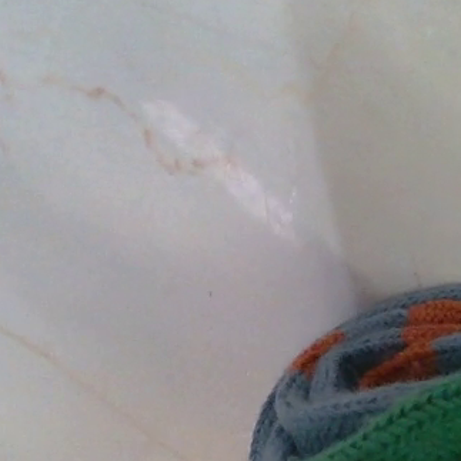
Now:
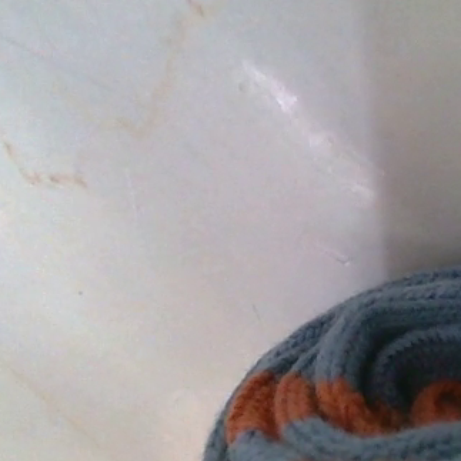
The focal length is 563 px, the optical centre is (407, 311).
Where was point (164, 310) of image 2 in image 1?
[309, 294]
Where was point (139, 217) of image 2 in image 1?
[294, 191]
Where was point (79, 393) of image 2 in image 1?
[189, 413]
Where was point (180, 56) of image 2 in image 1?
[368, 6]
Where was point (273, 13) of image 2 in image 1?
out of view
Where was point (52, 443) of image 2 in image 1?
out of view
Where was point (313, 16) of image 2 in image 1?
out of view
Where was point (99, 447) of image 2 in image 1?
out of view
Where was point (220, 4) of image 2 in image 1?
out of view
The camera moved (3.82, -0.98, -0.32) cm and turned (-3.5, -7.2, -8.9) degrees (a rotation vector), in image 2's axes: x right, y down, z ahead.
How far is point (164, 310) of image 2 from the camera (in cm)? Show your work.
Same point in image 1: (309, 294)
Lens distortion: small
Corrected for the turn = (309, 294) rotated by (3.5, 7.2, 8.9) degrees = (387, 251)
Disparity in x = 387 - 164 = 223 px
Pixels from centre = 387 - 407 = -20 px
Depth = (focal length * move right - pixels from centre * move ahead) / disparity = (563 * 3.82 - (-20) * (-0.32)) / 223 = (2150.66 - 6.4) / 223 = 2144.26 / 223 = 9.6 cm
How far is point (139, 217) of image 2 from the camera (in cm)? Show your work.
Same point in image 1: (294, 191)
Lens distortion: small
Corrected for the turn = (294, 191) rotated by (3.5, 7.2, 8.9) degrees = (387, 146)
Disparity in x = 387 - 139 = 248 px
Pixels from centre = 387 - 407 = -20 px
Depth = (focal length * move right - pixels from centre * move ahead) / disparity = (563 * 3.82 - (-20) * (-0.32)) / 248 = (2150.66 - 6.4) / 248 = 2144.26 / 248 = 8.6 cm
